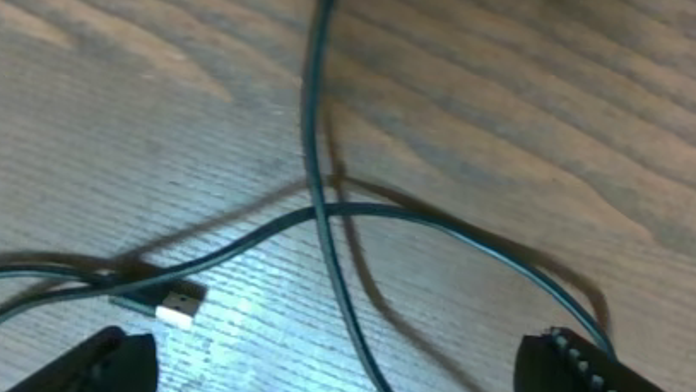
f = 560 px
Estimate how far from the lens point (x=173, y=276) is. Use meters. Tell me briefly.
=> From the viewpoint of this photo, point (x=173, y=276) is 0.199 m away.
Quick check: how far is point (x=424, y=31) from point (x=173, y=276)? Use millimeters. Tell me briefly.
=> The distance separating point (x=424, y=31) and point (x=173, y=276) is roughly 124 mm.
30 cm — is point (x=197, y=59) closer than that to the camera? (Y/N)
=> Y
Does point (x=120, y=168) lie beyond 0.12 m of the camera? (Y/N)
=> Y
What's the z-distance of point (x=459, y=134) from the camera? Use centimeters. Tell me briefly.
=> Point (x=459, y=134) has a depth from the camera of 19.9 cm.
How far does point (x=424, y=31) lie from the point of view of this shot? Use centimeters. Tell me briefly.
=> The distance between the lens and point (x=424, y=31) is 19.3 cm.
